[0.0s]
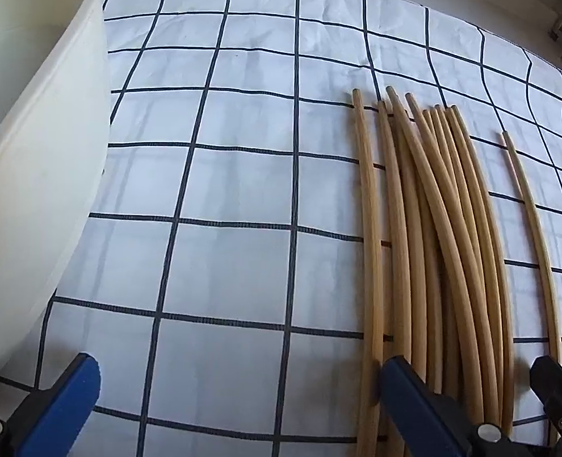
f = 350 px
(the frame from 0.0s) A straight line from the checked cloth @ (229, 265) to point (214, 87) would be 3.9 in long.
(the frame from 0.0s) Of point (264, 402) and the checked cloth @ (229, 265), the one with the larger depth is the checked cloth @ (229, 265).
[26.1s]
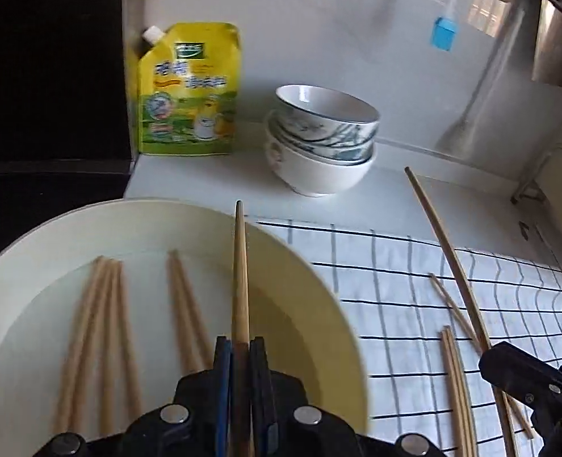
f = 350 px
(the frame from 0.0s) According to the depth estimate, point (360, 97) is 7.0 in from the camera.
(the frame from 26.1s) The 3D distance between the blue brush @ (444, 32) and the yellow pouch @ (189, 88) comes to 12.2 in.
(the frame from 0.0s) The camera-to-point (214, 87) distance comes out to 6.7 in.
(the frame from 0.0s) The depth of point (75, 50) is 2.8 in.
